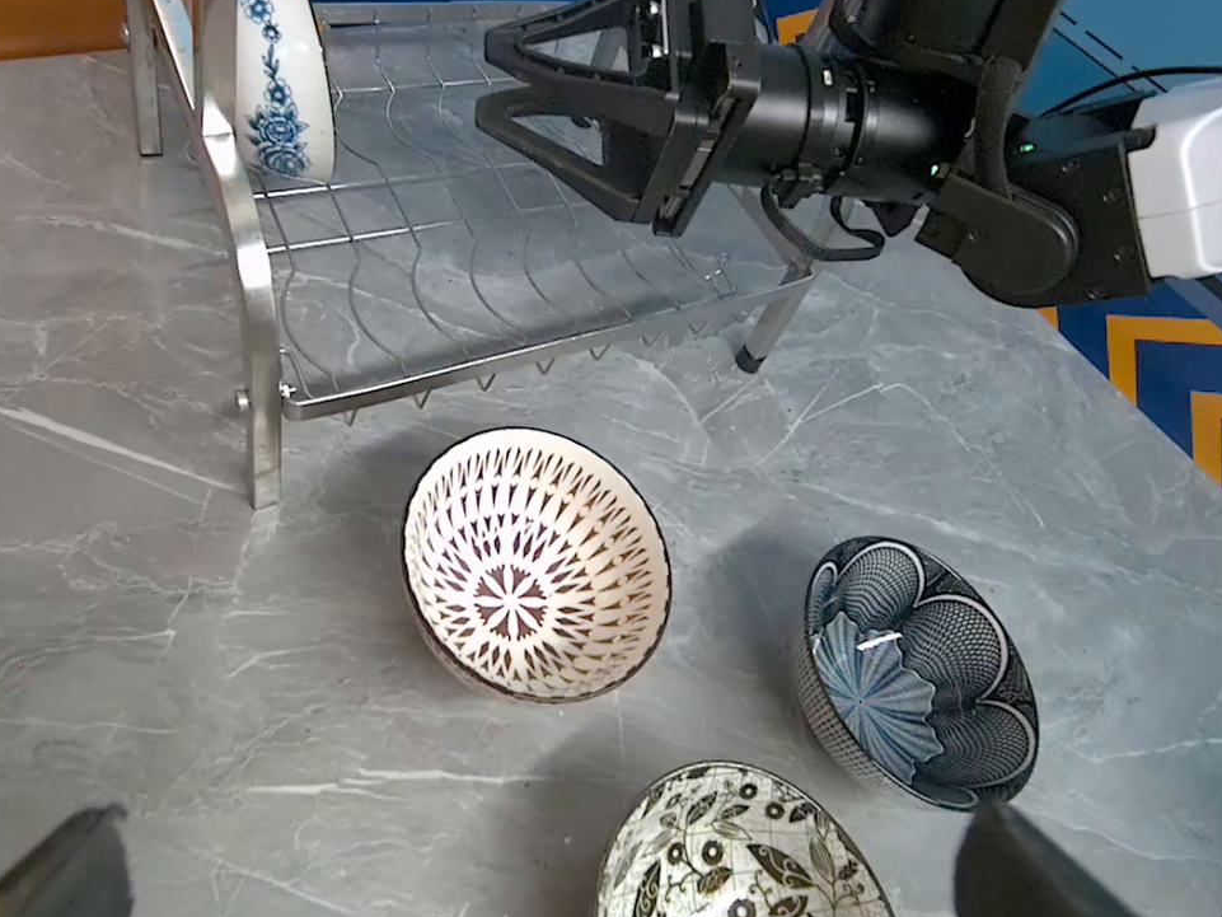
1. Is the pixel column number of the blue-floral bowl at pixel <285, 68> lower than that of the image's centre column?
Yes
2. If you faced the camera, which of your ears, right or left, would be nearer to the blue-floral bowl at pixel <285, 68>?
Right
